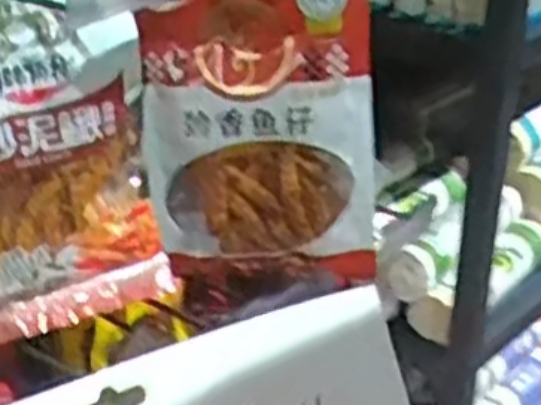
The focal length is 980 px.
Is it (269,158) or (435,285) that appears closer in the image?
(269,158)

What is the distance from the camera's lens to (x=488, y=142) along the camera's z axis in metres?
1.077

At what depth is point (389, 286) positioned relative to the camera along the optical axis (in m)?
1.118

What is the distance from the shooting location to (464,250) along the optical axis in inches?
43.60

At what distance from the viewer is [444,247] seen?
1.103m

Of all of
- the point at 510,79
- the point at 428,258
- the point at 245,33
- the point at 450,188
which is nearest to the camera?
the point at 245,33

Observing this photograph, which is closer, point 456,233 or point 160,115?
point 160,115

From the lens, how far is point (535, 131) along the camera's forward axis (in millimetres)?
1326

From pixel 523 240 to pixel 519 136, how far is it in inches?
5.63

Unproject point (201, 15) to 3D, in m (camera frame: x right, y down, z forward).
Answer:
(-0.053, -0.145, 0.757)

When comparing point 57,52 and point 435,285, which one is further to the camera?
point 435,285

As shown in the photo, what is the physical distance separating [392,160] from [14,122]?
65.9 cm

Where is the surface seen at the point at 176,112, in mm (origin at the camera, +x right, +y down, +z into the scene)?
(-75, -73, 789)

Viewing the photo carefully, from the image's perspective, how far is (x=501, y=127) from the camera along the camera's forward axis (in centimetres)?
104.1

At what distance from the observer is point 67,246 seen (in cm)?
73.1

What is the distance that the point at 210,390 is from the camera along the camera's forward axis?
275mm

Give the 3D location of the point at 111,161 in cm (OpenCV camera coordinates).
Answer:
(-12.1, -3.1, 74.8)

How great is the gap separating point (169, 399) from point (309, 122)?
0.513m

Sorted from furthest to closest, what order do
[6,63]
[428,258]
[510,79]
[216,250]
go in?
1. [428,258]
2. [510,79]
3. [216,250]
4. [6,63]

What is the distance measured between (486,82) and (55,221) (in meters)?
0.477

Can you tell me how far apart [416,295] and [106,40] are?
0.536 meters

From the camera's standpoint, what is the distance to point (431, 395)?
1.259 meters

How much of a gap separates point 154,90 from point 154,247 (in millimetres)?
127
